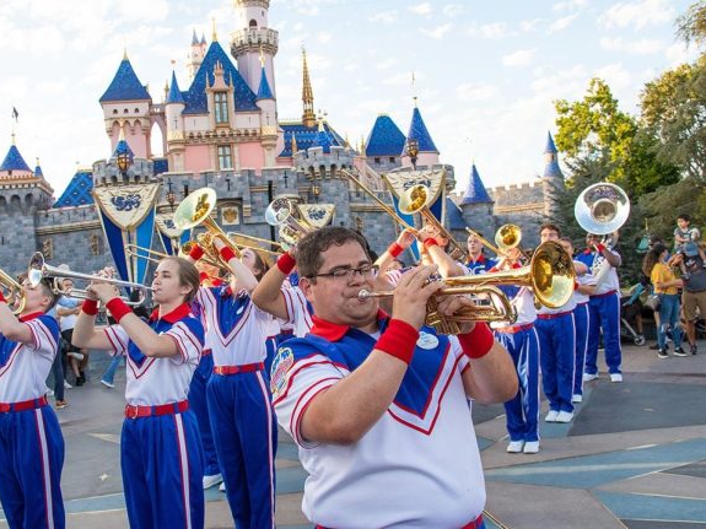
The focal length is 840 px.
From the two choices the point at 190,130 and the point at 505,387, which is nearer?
the point at 505,387

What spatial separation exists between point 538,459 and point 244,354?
2.78 m

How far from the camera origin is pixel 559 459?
7022mm

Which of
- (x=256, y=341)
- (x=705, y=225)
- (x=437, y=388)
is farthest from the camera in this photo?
(x=705, y=225)

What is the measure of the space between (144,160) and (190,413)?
38.7 meters

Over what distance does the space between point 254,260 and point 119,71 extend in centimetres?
5072

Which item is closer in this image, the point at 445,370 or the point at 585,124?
the point at 445,370

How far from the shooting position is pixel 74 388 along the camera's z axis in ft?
47.9

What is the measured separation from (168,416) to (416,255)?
2543cm

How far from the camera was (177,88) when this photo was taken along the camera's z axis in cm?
4936

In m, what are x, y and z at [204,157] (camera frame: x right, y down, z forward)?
(-8.59, -6.17, 48.31)

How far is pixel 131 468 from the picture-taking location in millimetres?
4690

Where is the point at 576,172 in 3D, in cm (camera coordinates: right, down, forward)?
(870, -359, 3320)

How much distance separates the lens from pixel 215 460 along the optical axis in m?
7.26

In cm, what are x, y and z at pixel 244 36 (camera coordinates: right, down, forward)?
(-715, -1510, 5537)

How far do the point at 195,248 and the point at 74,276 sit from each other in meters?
2.01

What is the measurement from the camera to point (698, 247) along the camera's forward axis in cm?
1318

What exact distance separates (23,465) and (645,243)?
35.4 feet

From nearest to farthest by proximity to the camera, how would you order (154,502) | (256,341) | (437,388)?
(437,388) → (154,502) → (256,341)

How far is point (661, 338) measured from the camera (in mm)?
13265

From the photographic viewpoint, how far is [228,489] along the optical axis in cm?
548

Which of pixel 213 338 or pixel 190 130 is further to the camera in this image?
pixel 190 130

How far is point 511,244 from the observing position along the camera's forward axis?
7794 mm
